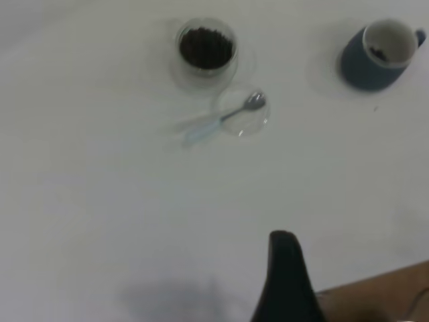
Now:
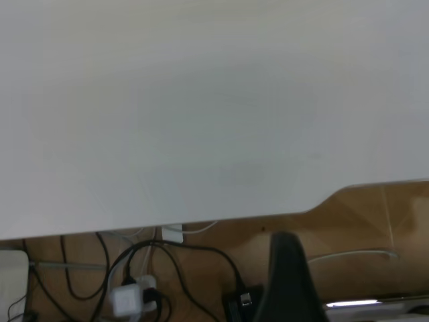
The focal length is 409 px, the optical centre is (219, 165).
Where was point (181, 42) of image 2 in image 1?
[117, 207]
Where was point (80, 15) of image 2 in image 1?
[24, 195]
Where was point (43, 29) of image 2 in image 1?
out of view
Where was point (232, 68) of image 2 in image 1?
[164, 224]
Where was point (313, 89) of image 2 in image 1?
[231, 232]
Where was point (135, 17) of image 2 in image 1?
[75, 190]
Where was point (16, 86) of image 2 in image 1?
out of view
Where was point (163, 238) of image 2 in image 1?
out of view
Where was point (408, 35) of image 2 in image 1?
[295, 177]
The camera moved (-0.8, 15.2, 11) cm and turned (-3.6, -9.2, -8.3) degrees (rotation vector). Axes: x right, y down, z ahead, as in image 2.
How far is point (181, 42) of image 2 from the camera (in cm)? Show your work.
Same point in image 1: (117, 207)
Lens distortion: small
Corrected for the turn = (117, 207) rotated by (3.6, 9.2, 8.3) degrees = (182, 170)
Shift in y = 170 − 42 = 128 px
Pixels from centre = 170 − 165 = 5 px
Depth = (focal length × move down − pixels from centre × move ahead) ÷ shift = (409 × 15.2 − 5 × 11) ÷ 128 = (6216.8 − 55) ÷ 128 = 6161.8 ÷ 128 = 48.1 cm
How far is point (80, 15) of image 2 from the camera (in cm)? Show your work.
Same point in image 1: (24, 195)
Lens distortion: small
Corrected for the turn = (24, 195) rotated by (3.6, 9.2, 8.3) degrees = (99, 146)
Shift in y = 146 − 15 = 131 px
Pixels from centre = 146 − 165 = -19 px
Depth = (focal length × move down − pixels from centre × move ahead) ÷ shift = (409 × 15.2 − (-19) × 11) ÷ 131 = (6216.8 − (-209)) ÷ 131 = 6425.8 ÷ 131 = 49.1 cm
